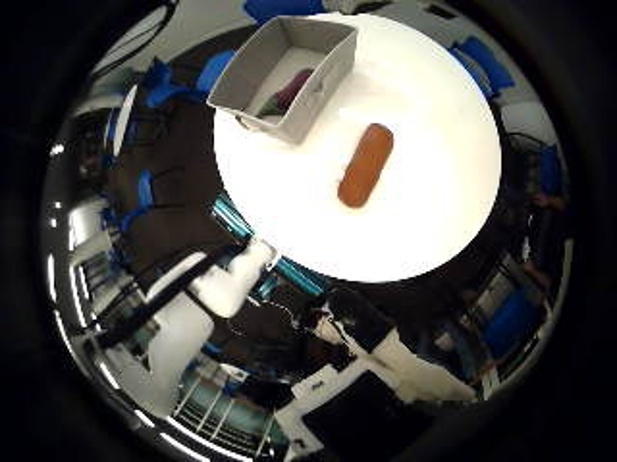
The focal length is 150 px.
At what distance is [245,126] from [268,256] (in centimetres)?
39.7

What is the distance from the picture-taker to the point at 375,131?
267 millimetres

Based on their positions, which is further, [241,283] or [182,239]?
[182,239]

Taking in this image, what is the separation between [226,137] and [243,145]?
8.6cm

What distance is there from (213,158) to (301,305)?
1.925 m

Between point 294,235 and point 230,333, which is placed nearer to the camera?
point 294,235

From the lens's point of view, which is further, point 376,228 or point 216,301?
point 376,228

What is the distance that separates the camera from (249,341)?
219.8 centimetres

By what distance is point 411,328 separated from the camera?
132.0 centimetres

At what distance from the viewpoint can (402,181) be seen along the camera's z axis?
0.345m

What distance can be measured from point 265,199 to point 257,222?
0.087 metres

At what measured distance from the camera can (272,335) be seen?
1.976 metres

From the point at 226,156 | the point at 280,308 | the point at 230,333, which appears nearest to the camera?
the point at 226,156

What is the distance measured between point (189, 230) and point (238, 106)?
6.503 feet

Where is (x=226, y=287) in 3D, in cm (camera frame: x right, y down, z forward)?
(-19.0, 14.3, 30.4)

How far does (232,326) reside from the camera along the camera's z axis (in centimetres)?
221.0

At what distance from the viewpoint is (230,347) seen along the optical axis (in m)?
2.499

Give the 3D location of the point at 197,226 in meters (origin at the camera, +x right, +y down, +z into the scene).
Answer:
(-1.417, -0.025, 1.618)

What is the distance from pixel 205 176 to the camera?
4.585ft

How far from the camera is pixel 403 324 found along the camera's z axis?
133.0 centimetres

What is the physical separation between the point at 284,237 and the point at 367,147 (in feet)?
1.169

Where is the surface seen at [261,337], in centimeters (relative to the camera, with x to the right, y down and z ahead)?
(-77.7, 190.4, 206.4)

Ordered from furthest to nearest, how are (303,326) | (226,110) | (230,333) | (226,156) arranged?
(230,333), (303,326), (226,156), (226,110)
